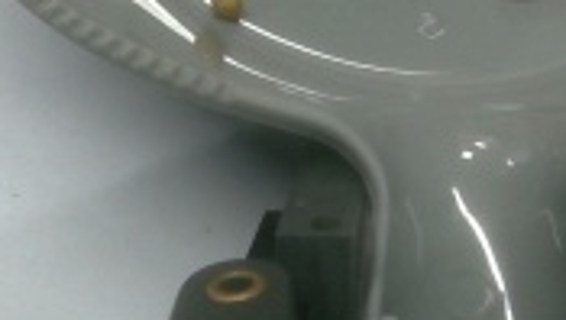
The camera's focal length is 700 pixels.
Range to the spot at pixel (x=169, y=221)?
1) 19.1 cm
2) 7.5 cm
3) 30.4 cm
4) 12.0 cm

4) 12.0 cm

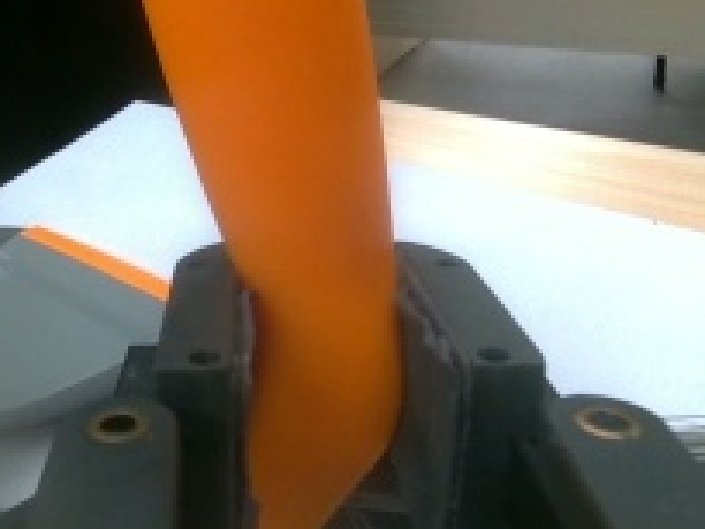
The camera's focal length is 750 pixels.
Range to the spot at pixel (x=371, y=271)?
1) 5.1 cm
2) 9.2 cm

2) 9.2 cm

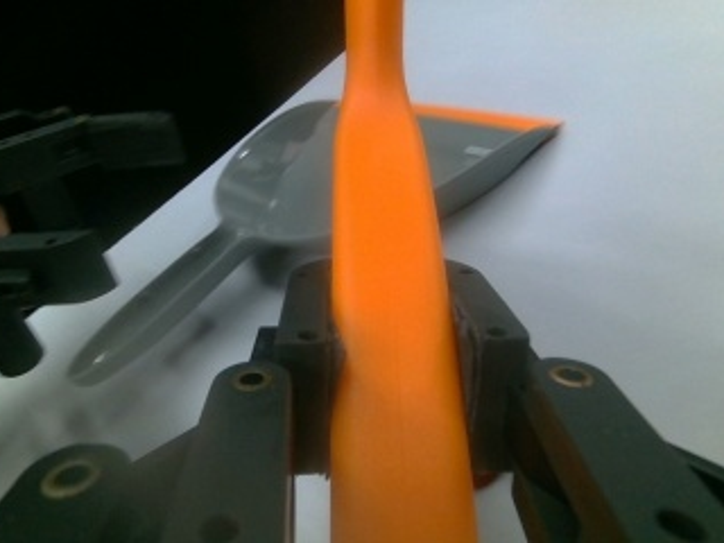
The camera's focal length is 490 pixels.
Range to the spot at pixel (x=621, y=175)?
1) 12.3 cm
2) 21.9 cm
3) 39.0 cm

2) 21.9 cm

